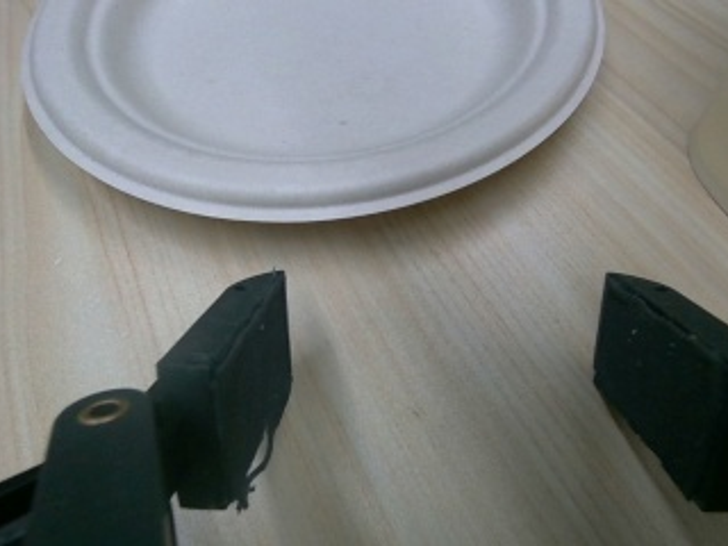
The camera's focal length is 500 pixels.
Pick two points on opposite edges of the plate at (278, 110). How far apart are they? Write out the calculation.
Real size ≈ 14.5 cm
Opposite edges: (30, 111), (572, 111)
Apparent size = 572 - 30 = 542 px
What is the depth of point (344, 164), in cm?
11.8
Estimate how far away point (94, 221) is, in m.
0.13
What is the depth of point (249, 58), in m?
0.16
